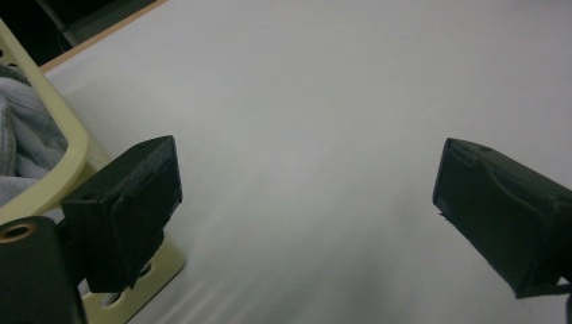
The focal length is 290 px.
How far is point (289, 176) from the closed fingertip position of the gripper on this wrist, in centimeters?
6.1

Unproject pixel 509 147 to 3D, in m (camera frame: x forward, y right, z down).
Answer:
(0.149, 0.115, -0.007)

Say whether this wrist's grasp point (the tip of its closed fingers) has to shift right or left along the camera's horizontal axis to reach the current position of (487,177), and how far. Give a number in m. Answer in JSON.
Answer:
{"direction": "right", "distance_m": 0.046}

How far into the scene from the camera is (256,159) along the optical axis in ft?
0.594

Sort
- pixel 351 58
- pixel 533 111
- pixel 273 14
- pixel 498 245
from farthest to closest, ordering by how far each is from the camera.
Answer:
pixel 273 14
pixel 351 58
pixel 533 111
pixel 498 245

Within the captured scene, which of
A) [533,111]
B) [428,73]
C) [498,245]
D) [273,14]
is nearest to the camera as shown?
[498,245]

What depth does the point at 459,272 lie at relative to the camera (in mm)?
118

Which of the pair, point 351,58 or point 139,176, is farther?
point 351,58

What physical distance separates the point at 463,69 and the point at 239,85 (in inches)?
6.34

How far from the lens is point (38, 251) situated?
0.174 ft

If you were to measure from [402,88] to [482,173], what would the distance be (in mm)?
133

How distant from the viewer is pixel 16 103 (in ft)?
0.492

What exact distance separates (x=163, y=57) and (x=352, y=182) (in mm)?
244

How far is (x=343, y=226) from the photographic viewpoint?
0.464ft

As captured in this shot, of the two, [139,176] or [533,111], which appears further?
[533,111]

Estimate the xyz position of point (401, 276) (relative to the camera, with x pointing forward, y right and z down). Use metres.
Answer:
(0.122, 0.048, 0.048)

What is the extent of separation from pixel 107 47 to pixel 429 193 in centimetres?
38.1

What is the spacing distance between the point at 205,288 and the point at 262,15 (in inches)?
10.91

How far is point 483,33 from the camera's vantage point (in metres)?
0.213

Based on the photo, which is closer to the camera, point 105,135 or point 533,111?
point 533,111

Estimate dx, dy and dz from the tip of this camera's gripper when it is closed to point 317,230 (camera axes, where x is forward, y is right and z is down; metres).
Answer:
(0.035, 0.011, 0.038)

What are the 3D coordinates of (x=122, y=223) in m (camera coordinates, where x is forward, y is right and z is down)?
(0.065, -0.037, 0.014)

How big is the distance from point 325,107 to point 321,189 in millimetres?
66

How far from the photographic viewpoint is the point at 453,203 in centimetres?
8.5

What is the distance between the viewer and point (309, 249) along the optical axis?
138 mm

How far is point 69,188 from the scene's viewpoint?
76 millimetres

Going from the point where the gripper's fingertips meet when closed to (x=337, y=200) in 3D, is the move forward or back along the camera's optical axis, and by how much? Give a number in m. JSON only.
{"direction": "forward", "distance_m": 0.043}
